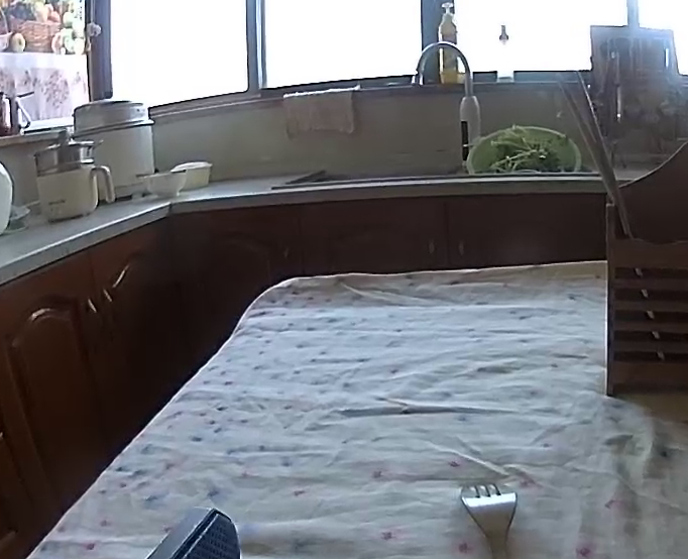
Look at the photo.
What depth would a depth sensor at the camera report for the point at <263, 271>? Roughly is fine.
153 cm
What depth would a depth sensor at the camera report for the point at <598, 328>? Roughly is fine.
53 cm
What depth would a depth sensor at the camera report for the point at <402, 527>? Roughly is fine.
30 cm
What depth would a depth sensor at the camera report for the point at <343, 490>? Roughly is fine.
34 cm
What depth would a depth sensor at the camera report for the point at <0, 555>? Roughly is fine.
89 cm
